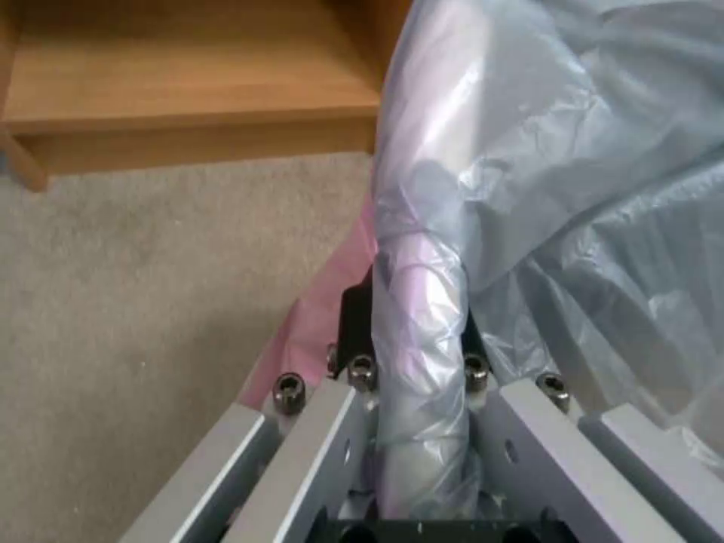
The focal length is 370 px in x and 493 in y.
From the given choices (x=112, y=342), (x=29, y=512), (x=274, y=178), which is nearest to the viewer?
(x=29, y=512)

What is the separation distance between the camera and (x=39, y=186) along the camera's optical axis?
37.1cm

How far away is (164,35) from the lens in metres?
0.401

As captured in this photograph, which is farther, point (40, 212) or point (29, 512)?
point (40, 212)

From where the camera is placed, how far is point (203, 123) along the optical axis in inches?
14.76

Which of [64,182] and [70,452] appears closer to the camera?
[70,452]

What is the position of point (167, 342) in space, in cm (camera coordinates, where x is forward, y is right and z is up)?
(34.6, -18.2, -5.1)

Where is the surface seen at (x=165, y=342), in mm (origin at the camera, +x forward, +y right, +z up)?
(346, -183, -51)

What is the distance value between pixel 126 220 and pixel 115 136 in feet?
0.209

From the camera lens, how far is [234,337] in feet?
1.182

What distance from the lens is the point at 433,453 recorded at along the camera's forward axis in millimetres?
94

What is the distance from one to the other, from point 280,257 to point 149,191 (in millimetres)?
151

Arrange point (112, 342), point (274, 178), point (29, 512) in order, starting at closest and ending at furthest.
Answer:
point (29, 512), point (112, 342), point (274, 178)

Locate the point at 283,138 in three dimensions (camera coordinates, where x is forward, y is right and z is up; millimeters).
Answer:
(433, -90, 115)

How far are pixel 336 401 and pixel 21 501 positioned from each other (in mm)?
336

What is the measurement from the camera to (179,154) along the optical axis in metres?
0.407

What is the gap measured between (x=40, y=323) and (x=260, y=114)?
0.249 metres

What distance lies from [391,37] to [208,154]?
0.742ft

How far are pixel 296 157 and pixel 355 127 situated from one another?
7.8 cm

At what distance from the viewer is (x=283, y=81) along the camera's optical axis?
40.7 centimetres

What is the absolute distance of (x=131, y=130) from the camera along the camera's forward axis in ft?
1.173

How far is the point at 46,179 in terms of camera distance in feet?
1.232

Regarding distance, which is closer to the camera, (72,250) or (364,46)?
(72,250)
